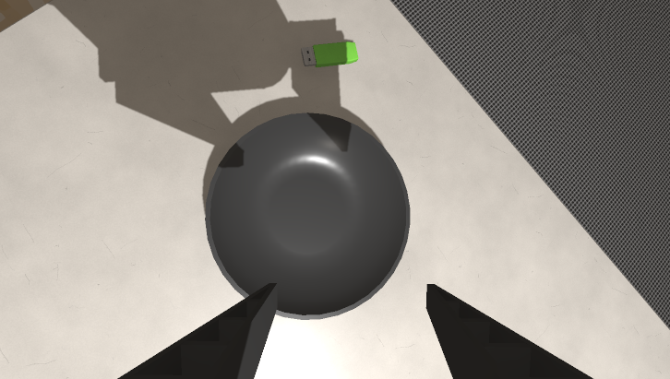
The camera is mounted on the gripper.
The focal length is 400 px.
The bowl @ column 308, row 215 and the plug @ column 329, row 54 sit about 12.5 cm from each other.
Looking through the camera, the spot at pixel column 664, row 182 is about 146.4 cm away.
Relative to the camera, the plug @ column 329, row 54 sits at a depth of 30.8 cm.
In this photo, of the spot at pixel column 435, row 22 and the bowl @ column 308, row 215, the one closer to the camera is the bowl @ column 308, row 215.
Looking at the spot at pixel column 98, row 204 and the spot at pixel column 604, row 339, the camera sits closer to the spot at pixel column 98, row 204.
